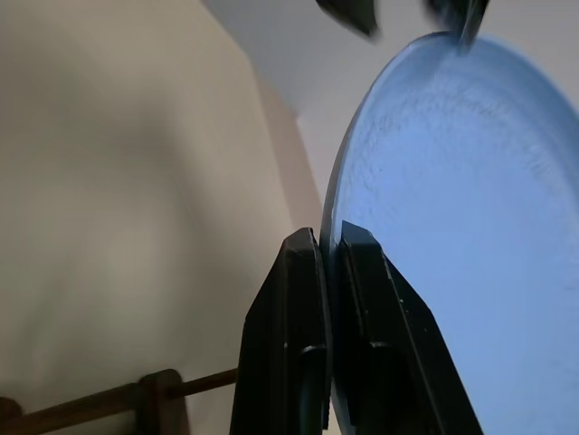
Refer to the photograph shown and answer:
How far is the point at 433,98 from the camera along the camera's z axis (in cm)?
14.3

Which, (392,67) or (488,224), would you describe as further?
(488,224)

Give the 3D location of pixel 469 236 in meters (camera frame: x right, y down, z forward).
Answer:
(0.077, 0.008, 0.150)

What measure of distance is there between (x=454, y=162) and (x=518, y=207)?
0.162 ft

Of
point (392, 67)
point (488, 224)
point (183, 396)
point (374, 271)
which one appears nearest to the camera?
point (374, 271)

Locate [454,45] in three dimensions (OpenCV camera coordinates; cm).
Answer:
(6.7, -6.8, 14.1)

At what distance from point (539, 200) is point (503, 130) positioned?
4.3cm

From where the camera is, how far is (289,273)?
0.072m

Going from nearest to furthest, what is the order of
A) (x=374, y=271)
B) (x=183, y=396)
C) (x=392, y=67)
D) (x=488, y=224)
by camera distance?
(x=374, y=271) < (x=392, y=67) < (x=488, y=224) < (x=183, y=396)

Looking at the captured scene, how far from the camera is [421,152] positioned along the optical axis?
0.141 metres

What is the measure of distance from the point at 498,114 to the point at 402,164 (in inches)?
2.75

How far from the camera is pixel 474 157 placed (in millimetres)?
159

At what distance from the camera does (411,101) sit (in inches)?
5.30

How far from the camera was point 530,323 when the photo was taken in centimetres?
15.6

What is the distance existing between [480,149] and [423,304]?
0.122 metres

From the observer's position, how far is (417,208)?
13.7 centimetres

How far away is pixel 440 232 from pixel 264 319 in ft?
0.329

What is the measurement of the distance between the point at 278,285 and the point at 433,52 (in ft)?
0.372

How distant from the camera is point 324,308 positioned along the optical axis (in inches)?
2.57

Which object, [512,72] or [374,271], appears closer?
[374,271]

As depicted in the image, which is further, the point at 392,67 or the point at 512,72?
the point at 512,72

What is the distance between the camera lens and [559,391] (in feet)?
0.483

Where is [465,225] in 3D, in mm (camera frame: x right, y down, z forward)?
(76, 3, 150)
